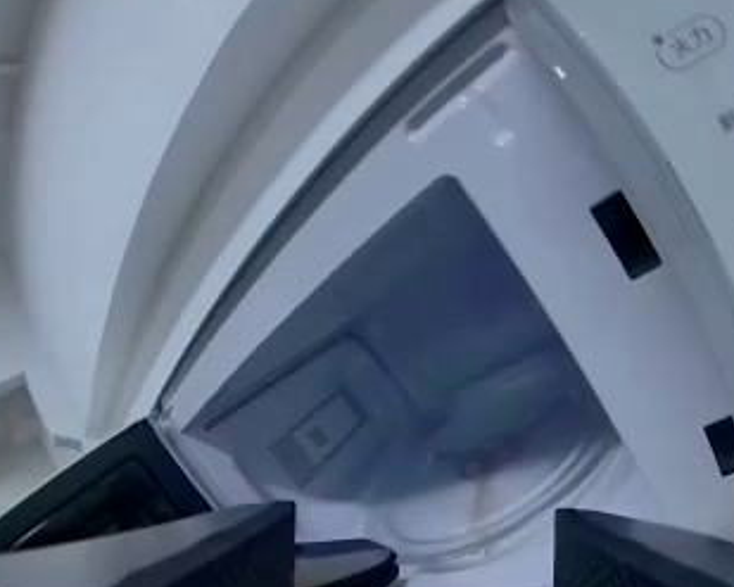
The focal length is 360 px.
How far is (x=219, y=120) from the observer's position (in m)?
0.729

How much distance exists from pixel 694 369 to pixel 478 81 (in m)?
0.103

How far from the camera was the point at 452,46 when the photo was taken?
0.091 m

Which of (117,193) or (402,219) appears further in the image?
(117,193)

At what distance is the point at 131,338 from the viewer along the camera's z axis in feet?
4.594

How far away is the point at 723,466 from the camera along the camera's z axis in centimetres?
7.3

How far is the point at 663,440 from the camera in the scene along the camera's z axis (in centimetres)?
8.3

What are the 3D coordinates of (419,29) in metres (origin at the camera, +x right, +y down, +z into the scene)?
(0.012, -0.075, 0.092)

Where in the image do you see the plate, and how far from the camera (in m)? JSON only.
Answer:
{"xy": [478, 500], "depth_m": 0.237}

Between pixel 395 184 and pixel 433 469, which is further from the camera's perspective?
pixel 433 469

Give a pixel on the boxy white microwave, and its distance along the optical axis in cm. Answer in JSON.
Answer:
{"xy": [713, 222], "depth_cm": 4.6}

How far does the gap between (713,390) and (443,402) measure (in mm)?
389

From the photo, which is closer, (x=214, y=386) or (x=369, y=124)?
(x=369, y=124)

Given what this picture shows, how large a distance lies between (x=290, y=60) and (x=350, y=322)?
56.7 cm

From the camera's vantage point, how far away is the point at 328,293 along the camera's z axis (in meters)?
0.147

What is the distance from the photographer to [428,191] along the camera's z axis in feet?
0.359

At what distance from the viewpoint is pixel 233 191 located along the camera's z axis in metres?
0.861

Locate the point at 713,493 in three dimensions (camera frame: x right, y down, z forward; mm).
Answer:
(116, 65, 75)

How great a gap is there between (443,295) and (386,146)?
30.6cm
